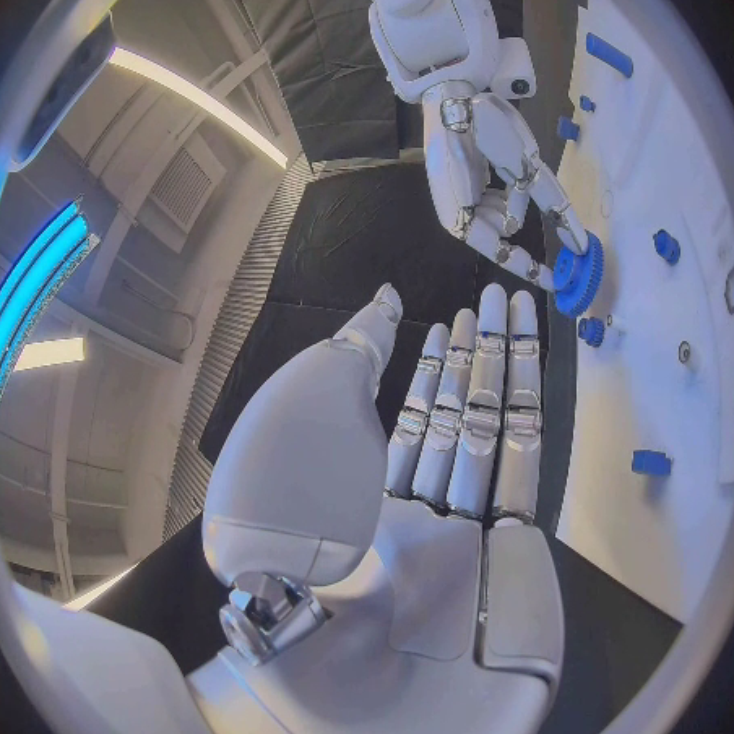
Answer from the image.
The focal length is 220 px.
**Question:** Would you say the surface at column 242, row 387 or the surface at column 301, row 177 is farther from the camera?
**Answer:** The surface at column 301, row 177.

**Question:** From where the camera stands, is the surface at column 375, row 247 or the surface at column 273, row 299 closer?
**Answer:** The surface at column 375, row 247.

**Question:** Camera distance of the surface at column 421, row 176?
**Answer:** 92.9 cm.

**Question:** Quick one: the surface at column 208, row 263 or the surface at column 176, row 452, which is farther out from the camera?
**Answer:** The surface at column 208, row 263.

**Question:** Can you measure the surface at column 176, row 452 to the surface at column 242, row 387?
**Answer:** 82.5 cm.

